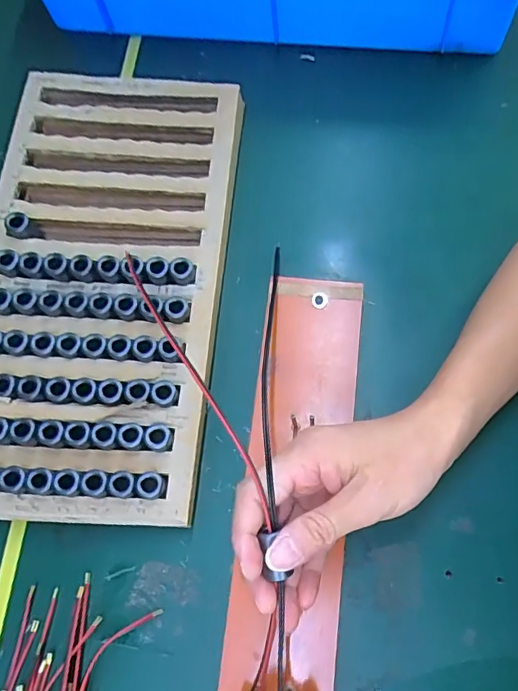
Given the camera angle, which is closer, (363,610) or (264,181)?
(363,610)

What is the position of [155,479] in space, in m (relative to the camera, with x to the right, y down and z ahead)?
(-0.065, 0.089, 0.335)

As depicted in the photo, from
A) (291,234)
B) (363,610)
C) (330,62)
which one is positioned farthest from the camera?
(330,62)

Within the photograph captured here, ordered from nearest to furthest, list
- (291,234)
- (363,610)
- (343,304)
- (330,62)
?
(363,610)
(343,304)
(291,234)
(330,62)

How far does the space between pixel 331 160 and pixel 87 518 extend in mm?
340

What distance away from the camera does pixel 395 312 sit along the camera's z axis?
39.6cm

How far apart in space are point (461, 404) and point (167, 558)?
22.1 centimetres

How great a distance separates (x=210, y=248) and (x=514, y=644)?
0.349m

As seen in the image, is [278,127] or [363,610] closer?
[363,610]

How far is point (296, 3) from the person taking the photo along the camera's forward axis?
1.476 ft

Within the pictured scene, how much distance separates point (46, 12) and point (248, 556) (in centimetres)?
49.8

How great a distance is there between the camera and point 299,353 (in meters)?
0.384

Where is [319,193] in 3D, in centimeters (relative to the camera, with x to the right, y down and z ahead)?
(5.3, -12.3, 44.3)

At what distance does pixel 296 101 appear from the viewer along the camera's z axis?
0.478 meters

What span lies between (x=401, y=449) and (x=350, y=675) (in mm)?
156

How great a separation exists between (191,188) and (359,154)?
0.147m

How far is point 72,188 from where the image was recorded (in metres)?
0.437

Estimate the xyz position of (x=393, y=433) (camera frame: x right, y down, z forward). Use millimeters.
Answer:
(78, 51, 282)

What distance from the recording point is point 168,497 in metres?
0.336

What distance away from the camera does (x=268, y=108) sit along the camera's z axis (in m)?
0.476

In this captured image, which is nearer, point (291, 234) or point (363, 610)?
point (363, 610)

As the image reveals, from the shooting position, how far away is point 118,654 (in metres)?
0.319

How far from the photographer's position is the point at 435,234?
42.2cm
